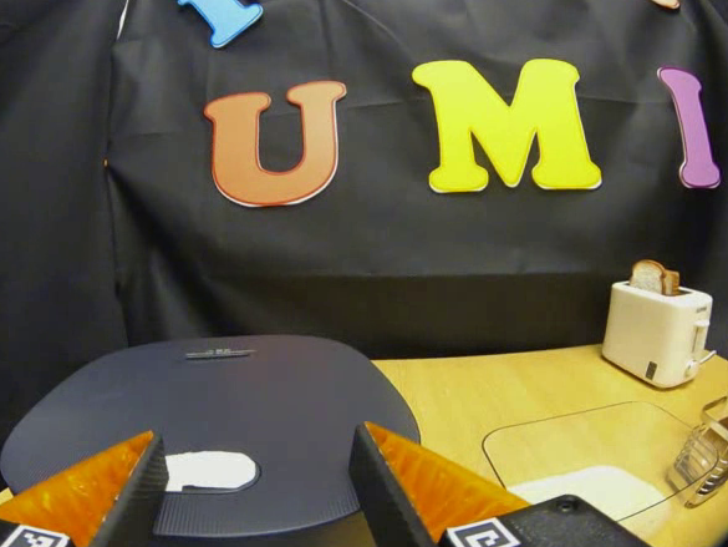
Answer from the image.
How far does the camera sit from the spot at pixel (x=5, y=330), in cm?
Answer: approximately 55.0 centimetres
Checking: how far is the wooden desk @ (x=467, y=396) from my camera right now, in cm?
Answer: approximately 56.7 centimetres
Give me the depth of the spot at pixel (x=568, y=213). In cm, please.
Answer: approximately 65.2 centimetres
